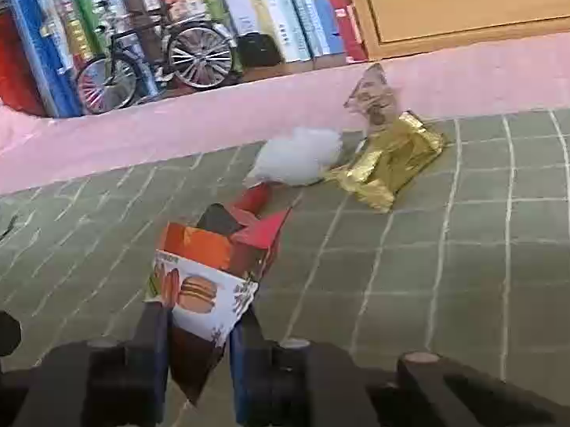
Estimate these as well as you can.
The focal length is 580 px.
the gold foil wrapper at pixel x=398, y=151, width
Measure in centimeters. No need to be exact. Approximately 3 centimeters
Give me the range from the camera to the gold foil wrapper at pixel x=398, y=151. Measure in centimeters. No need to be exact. Approximately 29 centimeters
